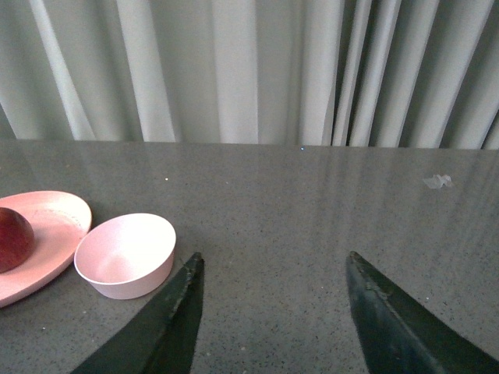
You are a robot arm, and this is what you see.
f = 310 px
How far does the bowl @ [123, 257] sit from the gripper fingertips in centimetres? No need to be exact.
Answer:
37 cm.
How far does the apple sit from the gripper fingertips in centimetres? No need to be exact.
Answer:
42 cm.
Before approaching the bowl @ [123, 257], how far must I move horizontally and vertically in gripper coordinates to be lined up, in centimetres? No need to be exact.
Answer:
18 cm left and 21 cm down.
